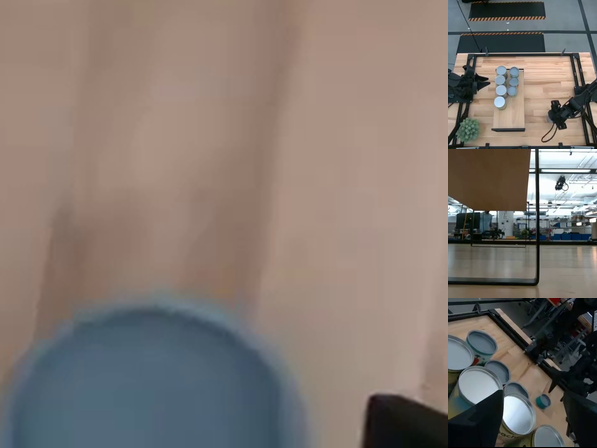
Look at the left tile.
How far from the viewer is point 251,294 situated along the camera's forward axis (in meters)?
0.19

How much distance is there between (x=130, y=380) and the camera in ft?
0.51

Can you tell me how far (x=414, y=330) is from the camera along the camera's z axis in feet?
0.65

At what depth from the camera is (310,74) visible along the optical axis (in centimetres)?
20.1

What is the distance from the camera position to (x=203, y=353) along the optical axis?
15.9cm

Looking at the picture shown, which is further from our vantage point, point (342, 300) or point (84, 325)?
point (342, 300)

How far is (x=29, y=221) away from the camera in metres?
0.19

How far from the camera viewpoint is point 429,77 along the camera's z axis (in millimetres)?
205

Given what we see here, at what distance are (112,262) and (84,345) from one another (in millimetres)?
36

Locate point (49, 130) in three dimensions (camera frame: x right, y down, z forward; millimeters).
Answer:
(-41, -22, 191)

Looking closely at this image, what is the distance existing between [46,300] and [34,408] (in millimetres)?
38

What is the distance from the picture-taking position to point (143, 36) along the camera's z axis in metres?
0.20

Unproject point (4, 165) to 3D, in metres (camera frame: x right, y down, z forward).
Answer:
(-0.052, -0.014, 0.189)

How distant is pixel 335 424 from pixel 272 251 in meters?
0.04

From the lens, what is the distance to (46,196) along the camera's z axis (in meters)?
0.19

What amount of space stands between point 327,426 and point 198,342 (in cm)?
4.9

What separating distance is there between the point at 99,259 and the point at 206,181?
3.1 centimetres

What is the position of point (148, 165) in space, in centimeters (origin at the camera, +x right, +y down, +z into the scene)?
(-1.8, -1.3, 19.3)

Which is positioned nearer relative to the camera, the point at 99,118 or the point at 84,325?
the point at 84,325

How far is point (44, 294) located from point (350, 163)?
7.7 cm
